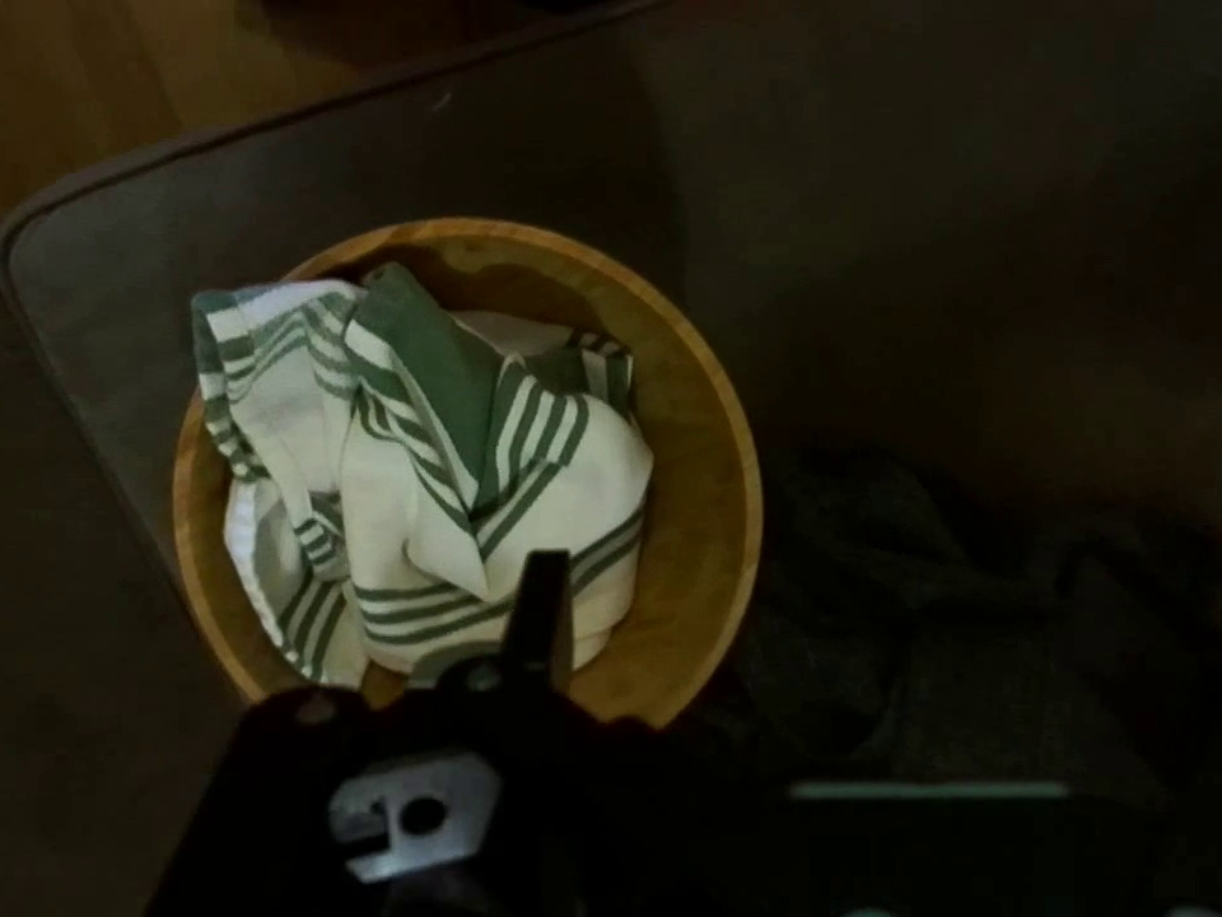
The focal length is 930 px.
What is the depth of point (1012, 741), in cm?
50.9
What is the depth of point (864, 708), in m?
0.519
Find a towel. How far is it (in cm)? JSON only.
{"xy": [428, 441], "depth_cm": 45.4}
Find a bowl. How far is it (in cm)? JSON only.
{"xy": [497, 265], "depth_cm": 47.7}
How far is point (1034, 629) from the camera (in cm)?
52.7
